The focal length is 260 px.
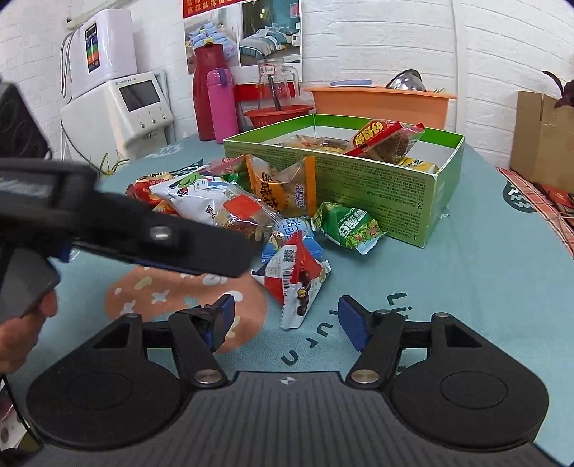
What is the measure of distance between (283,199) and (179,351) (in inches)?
7.19

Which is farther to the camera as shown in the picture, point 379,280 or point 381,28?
point 381,28

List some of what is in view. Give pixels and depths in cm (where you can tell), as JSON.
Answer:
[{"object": "orange tub", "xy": [380, 104], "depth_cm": 43.8}, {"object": "blue pack", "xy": [288, 231]}, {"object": "orange pack", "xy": [283, 187], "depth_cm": 22.9}, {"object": "red-labelled pack", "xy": [384, 140], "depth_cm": 23.6}, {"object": "green cardboard box", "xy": [377, 187], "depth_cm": 21.6}, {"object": "green pack", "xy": [349, 226], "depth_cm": 20.5}]

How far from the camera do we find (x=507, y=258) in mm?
183

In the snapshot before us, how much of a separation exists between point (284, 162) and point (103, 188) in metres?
0.452

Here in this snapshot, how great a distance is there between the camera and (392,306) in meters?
0.165

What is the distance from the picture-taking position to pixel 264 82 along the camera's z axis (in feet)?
2.120

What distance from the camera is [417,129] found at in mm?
244

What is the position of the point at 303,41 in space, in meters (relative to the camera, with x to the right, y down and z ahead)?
(0.041, -0.537, 0.610)

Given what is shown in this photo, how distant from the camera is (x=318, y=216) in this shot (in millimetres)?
214

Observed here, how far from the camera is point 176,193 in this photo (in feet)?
0.800

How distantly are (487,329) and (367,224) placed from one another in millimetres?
124

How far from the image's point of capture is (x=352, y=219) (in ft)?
0.682

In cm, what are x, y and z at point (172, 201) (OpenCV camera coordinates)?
(-11.5, -3.1, 24.5)

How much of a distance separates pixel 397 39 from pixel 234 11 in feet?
1.561

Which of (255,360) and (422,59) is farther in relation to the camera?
(422,59)

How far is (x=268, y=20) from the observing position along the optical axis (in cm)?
57.6

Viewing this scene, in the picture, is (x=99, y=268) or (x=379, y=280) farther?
(x=99, y=268)
